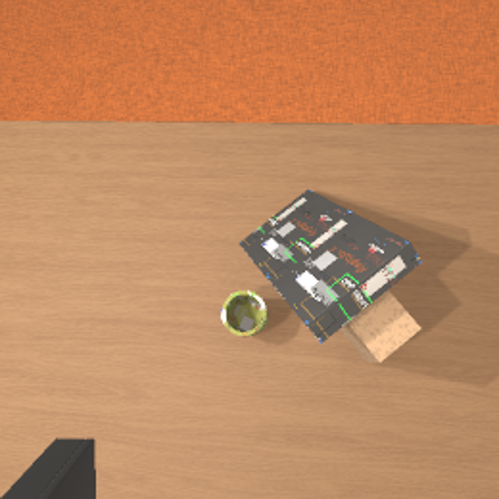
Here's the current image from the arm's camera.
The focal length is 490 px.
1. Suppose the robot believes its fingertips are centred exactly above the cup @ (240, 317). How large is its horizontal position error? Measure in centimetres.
roughly 11.6 centimetres
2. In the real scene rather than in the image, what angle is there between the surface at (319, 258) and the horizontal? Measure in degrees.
roughly 50 deg
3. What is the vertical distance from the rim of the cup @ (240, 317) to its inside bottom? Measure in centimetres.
roughly 4.9 centimetres
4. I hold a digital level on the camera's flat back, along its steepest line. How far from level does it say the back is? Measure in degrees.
roughly 16 deg
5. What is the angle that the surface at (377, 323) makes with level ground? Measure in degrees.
roughly 0 deg
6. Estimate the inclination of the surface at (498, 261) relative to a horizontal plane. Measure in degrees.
roughly 0 deg
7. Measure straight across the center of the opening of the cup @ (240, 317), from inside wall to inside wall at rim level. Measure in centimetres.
roughly 4.0 centimetres
